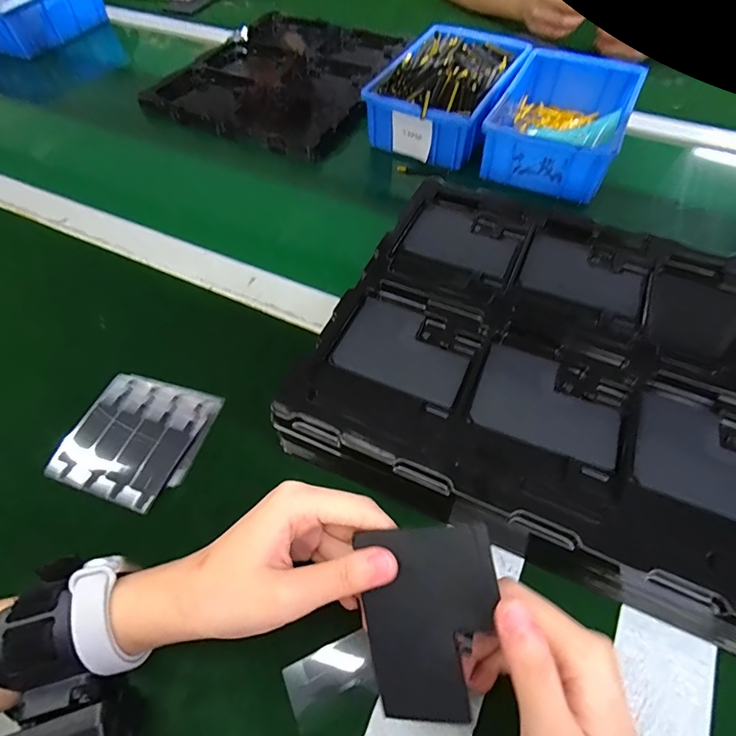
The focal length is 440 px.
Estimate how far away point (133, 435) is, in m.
0.33
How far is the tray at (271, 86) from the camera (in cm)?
64.7
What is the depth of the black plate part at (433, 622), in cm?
20.9
